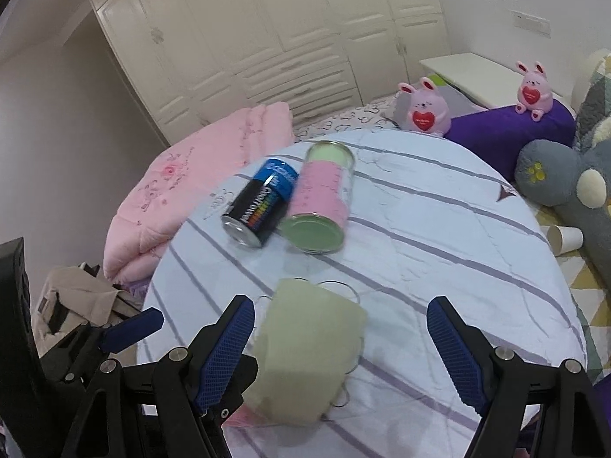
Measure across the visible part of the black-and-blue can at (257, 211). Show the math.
Actual span ≈ 11.8 cm
Opposite edges: (235, 239), (292, 167)
Apparent span = sqrt((292 - 235)^2 + (239 - 167)^2) = 92 px
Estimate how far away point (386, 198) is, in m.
0.32
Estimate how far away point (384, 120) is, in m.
1.29
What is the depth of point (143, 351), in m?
0.27
